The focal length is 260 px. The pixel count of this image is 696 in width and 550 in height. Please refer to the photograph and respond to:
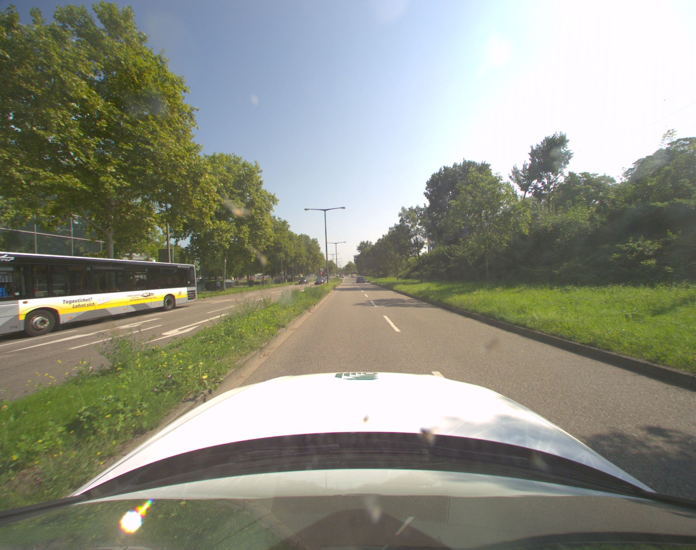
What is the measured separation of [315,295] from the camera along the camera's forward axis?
14319mm

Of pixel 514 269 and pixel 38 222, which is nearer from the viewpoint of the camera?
pixel 38 222

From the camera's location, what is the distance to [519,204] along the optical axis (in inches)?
541

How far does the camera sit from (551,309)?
25.5 feet

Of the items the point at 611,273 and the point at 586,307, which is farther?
the point at 611,273

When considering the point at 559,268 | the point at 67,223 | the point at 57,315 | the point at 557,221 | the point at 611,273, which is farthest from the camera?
the point at 67,223

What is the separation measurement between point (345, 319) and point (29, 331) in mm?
9959

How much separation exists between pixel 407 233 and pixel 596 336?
82.6 feet

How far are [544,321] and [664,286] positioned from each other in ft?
21.9

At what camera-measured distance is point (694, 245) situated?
9737 mm

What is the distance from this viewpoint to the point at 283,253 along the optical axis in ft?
161

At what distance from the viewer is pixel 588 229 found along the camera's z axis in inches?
558

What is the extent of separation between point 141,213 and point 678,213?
30.9 metres

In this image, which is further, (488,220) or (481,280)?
(481,280)

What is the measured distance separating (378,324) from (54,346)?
877cm

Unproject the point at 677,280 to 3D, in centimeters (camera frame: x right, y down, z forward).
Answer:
(1184, 26, 952)

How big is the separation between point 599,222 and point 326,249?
25779 millimetres

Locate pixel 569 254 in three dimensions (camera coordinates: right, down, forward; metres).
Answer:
(12.22, -1.07, 14.73)

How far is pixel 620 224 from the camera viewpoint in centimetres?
1345

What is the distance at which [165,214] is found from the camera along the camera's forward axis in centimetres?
1625

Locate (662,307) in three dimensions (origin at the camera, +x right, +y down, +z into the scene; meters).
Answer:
(8.20, 0.90, 6.91)

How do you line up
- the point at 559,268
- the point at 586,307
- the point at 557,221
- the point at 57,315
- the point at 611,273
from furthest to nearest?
the point at 557,221 > the point at 559,268 > the point at 611,273 > the point at 57,315 > the point at 586,307

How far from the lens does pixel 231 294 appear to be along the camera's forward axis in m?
28.4
